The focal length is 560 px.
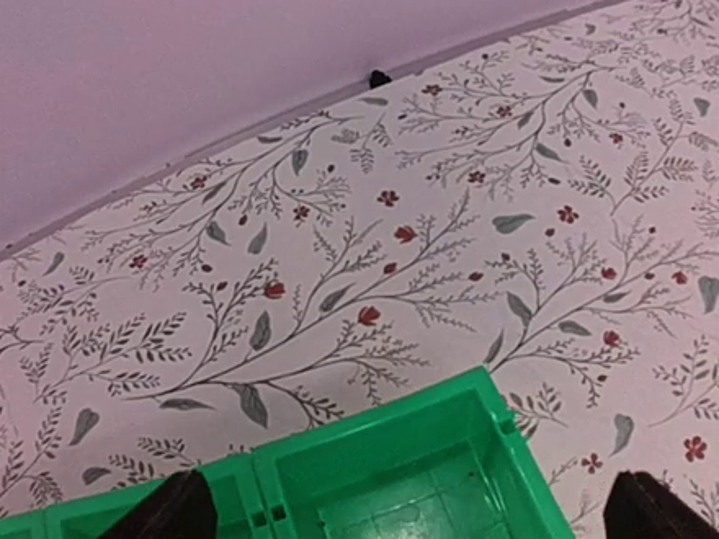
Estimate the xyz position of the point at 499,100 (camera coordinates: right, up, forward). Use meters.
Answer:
(0.130, 0.158, 0.494)

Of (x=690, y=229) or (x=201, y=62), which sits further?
(x=201, y=62)

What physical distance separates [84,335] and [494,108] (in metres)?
0.406

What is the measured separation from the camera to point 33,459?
34.7 centimetres

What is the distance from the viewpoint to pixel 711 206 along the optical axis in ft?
1.278

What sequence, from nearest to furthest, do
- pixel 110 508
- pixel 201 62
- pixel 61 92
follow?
pixel 110 508 < pixel 61 92 < pixel 201 62

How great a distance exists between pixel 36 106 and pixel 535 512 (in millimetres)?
474

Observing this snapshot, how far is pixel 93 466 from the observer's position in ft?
1.118

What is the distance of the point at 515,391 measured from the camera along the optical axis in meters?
0.334

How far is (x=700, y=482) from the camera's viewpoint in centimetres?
27.7

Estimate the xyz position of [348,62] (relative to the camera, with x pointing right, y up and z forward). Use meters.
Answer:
(-0.013, 0.208, 0.535)

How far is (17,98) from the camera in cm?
40.1

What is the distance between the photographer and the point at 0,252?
0.483m

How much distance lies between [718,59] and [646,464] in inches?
18.45

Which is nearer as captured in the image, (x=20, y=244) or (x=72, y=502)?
(x=72, y=502)

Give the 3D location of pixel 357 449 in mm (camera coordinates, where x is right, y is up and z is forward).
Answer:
(-2, -91, 271)

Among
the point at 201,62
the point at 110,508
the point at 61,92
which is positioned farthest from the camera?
the point at 201,62

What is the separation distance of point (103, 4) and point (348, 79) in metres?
0.260

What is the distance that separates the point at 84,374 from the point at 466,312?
0.286m

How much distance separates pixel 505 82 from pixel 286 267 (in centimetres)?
28.2

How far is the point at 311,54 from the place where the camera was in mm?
510

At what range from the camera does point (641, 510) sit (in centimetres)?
8.1

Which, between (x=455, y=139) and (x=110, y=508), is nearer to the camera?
(x=110, y=508)
